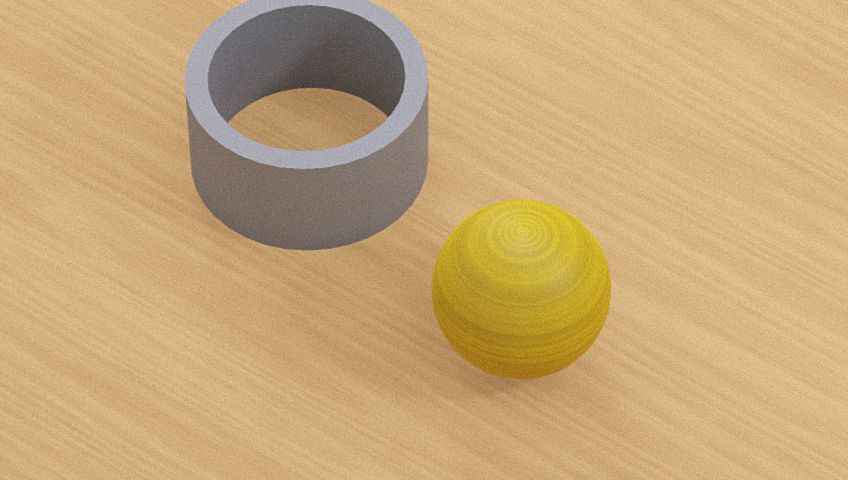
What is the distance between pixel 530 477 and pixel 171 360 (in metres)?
0.145

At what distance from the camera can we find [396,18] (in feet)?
4.675

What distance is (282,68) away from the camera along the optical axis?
1.455 m

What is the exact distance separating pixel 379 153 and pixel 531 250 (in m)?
0.087

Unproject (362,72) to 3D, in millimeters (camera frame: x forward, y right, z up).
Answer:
(1450, -24, 66)

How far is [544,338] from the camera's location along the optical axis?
1.329m

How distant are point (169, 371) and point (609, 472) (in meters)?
0.170

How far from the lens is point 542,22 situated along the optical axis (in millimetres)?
1490

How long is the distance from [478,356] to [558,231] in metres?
0.055

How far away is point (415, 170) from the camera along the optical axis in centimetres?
141.6

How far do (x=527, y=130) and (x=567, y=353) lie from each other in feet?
0.463

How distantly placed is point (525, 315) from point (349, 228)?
11.0 cm

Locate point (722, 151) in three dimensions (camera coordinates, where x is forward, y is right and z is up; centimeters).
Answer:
(144.5, 11.8, 3.5)

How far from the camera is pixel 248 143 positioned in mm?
1384

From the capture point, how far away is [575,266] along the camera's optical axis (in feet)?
4.366

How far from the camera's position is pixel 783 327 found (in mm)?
1388

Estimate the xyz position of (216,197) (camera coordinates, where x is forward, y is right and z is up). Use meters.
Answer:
(1.412, -0.080, 0.016)

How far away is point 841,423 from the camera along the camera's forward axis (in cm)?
135.8
